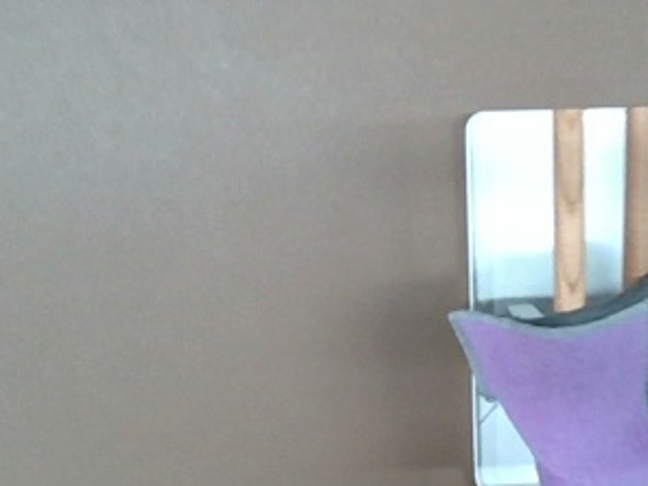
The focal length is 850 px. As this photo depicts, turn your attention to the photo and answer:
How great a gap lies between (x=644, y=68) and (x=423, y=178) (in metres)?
0.15

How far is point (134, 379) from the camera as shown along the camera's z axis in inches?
21.53

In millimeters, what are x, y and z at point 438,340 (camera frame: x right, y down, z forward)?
(72, 61, 529)

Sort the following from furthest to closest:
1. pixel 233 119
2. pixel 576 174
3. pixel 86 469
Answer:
pixel 86 469, pixel 233 119, pixel 576 174

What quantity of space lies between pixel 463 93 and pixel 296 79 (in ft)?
0.32

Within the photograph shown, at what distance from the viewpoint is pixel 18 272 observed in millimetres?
543

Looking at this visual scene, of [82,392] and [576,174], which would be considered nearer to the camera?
[576,174]

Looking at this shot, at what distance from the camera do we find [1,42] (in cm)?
52.6

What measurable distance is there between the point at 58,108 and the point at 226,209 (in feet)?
0.36

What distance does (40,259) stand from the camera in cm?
54.1

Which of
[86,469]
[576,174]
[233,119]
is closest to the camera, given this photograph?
[576,174]

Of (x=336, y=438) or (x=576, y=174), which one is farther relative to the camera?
(x=336, y=438)

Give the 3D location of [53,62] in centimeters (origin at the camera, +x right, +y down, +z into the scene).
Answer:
(-15.0, -10.1, 52.5)

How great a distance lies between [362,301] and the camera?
529 millimetres

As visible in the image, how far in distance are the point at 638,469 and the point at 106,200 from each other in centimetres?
34.0

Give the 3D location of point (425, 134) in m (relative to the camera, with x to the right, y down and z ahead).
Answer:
(0.062, -0.065, 0.513)

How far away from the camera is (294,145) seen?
520 millimetres

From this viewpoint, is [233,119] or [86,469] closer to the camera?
[233,119]

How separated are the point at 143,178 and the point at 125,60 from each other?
67 mm

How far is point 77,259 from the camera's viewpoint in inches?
21.25

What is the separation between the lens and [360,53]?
0.51 metres

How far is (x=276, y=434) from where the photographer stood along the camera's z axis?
0.55 metres

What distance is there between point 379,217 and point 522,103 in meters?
0.11
